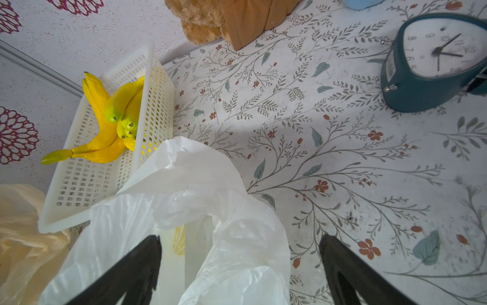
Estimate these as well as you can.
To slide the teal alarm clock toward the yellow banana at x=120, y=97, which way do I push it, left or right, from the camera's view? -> left
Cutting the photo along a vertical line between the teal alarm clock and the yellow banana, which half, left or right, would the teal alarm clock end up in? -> right
